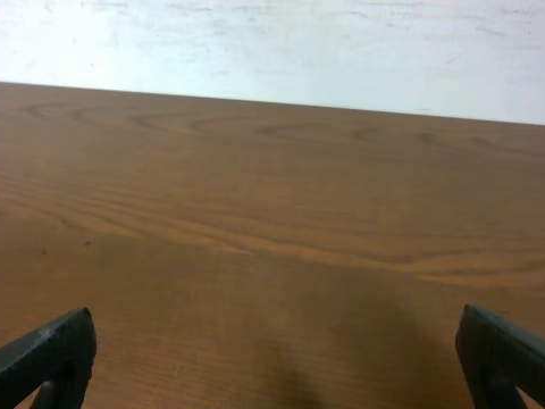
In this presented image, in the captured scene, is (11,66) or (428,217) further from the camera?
(11,66)

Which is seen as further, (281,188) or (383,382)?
(281,188)

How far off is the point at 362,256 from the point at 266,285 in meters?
0.093

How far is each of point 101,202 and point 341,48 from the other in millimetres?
396

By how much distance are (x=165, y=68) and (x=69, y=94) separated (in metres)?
0.180

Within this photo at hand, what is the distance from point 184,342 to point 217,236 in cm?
11.3

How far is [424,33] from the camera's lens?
509mm

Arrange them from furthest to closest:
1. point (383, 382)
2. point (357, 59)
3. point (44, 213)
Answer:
1. point (357, 59)
2. point (44, 213)
3. point (383, 382)

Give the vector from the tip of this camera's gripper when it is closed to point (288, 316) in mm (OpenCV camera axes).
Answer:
(13, 51, 188)

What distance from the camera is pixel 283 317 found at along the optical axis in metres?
0.282

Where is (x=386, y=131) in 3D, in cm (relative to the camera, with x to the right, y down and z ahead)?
(16.5, -10.6, 53.1)

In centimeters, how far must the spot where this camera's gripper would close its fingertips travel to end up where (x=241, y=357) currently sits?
17.8

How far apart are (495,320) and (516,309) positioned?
255mm

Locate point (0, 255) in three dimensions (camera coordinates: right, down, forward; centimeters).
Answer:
(-24.8, 4.6, 33.4)

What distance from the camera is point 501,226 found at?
0.364 m

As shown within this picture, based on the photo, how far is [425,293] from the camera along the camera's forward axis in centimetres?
29.9

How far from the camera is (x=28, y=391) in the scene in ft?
0.234

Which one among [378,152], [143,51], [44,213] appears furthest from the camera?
[143,51]

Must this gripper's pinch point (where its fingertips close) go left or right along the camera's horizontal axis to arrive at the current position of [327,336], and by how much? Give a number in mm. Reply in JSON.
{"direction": "right", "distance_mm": 40}

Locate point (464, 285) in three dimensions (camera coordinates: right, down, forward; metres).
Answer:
(0.161, 0.068, 0.305)

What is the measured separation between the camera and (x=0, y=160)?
469 millimetres

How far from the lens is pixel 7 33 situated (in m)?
0.647

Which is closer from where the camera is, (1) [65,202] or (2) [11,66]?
(1) [65,202]

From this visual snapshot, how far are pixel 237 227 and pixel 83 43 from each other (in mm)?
492

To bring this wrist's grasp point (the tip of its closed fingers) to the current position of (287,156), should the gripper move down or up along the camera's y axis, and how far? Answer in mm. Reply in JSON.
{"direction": "up", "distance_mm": 97}

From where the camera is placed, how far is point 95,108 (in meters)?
0.596

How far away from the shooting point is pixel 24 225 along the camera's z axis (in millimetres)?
367
